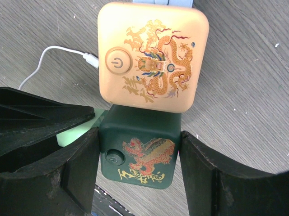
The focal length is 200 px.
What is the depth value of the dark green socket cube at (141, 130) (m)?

0.126 meters

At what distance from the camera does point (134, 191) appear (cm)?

28.6 centimeters

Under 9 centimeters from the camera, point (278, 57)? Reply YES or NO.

NO

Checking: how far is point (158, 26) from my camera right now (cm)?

9.4 centimeters

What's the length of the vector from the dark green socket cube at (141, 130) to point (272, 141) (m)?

0.156 meters

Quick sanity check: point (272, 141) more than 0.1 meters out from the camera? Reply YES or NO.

YES

